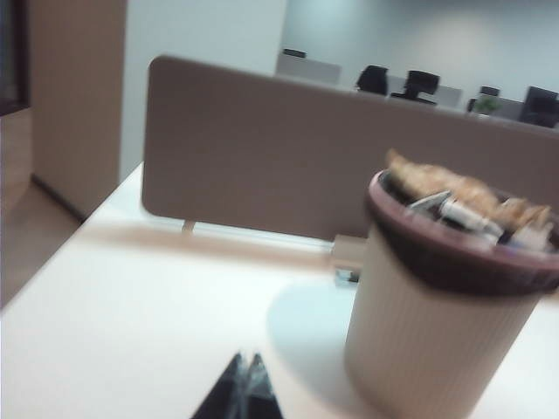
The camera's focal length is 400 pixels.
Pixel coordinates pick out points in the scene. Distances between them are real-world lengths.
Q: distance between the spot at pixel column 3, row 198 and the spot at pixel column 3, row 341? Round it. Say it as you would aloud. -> two hundred thirty-three centimetres
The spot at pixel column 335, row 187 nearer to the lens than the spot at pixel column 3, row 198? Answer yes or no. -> yes
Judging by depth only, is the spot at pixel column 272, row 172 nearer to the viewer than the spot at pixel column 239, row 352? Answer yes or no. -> no
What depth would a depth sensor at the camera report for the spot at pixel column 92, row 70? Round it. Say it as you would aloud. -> one hundred ninety-two centimetres
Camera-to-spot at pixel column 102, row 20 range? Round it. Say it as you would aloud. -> one hundred seventy-eight centimetres
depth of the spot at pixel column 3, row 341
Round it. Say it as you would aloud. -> fifty centimetres
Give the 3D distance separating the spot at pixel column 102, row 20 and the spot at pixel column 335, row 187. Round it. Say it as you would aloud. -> one hundred fifty-five centimetres
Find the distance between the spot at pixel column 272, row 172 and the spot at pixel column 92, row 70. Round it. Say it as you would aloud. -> one hundred fifty-five centimetres
